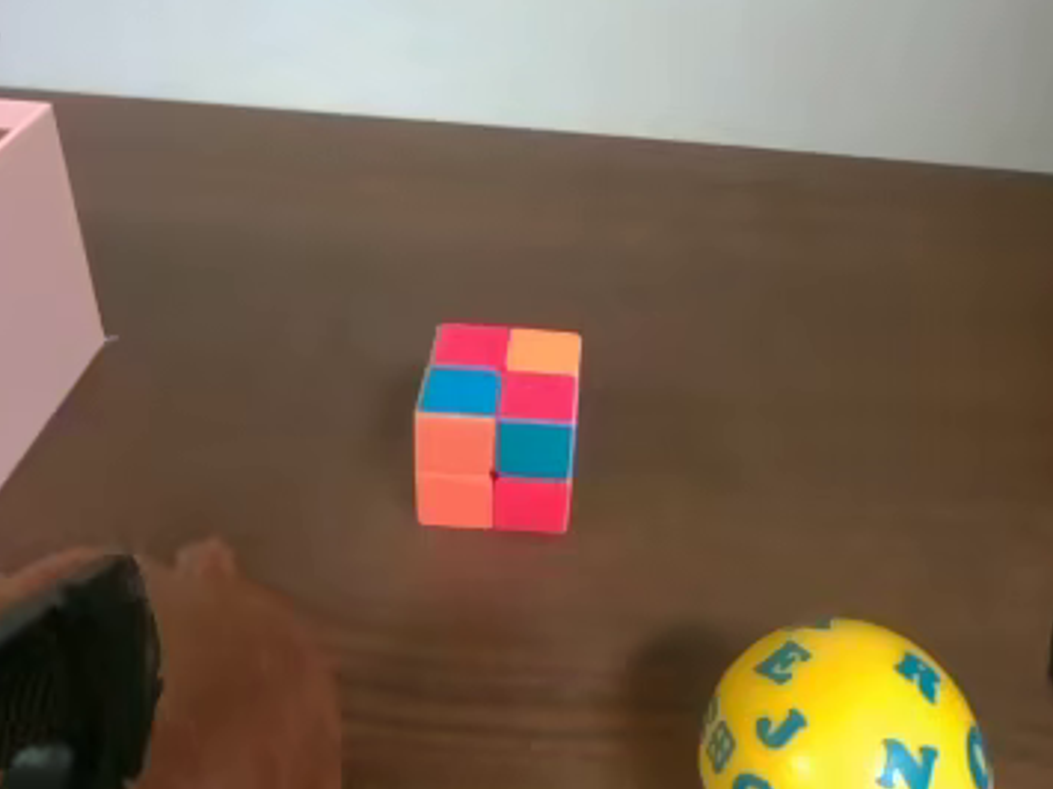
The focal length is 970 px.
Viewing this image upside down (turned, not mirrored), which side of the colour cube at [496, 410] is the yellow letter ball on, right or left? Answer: Left.
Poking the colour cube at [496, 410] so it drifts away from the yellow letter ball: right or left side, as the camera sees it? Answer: Right.
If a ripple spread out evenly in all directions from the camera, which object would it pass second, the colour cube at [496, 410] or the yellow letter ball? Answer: The colour cube.
